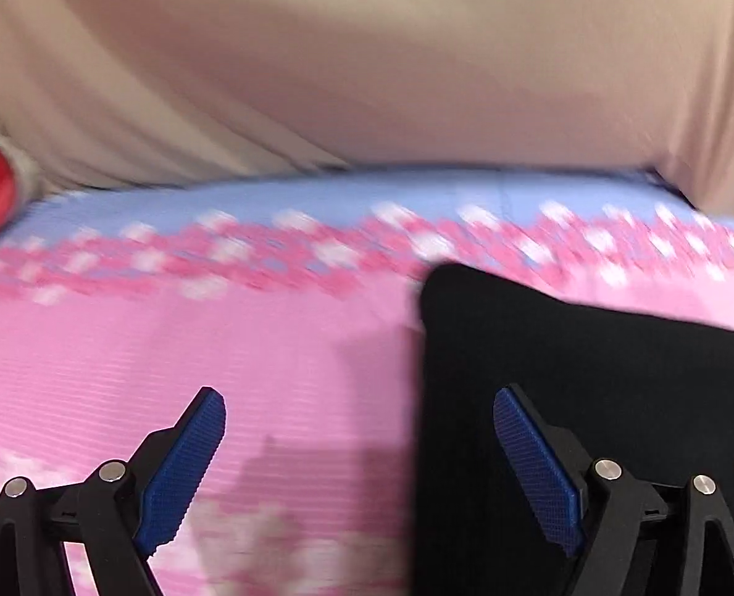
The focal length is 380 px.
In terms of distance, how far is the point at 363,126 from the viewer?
365mm

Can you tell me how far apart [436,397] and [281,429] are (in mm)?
97

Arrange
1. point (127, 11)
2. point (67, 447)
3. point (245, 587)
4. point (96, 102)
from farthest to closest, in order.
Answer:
point (96, 102) > point (127, 11) > point (67, 447) > point (245, 587)

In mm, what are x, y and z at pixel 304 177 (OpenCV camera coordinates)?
(-76, -147, 448)

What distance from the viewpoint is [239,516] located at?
17.7 cm

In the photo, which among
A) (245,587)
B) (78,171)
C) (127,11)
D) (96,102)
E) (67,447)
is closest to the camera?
(245,587)

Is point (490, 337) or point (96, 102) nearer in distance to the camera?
point (490, 337)

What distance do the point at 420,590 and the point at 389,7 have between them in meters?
0.40

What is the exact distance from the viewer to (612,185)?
44.0cm

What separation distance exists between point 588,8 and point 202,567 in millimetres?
512

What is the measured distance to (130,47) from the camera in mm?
282

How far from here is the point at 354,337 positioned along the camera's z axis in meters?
0.28

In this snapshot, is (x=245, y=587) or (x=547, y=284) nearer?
(x=245, y=587)

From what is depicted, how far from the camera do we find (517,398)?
0.10 m

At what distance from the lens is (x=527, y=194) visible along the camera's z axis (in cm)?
42.0

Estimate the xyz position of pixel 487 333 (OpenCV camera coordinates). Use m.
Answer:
(0.080, 0.024, 0.245)

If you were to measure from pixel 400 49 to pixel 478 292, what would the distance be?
0.22m

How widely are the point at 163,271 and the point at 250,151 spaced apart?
0.17 metres

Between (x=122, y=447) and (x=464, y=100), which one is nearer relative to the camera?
(x=122, y=447)

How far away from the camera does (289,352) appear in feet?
0.87

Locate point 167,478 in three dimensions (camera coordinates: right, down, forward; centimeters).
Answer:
(-4.7, 4.3, 7.4)

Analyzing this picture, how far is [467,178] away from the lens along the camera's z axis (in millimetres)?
437

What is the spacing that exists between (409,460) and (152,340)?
0.21 metres
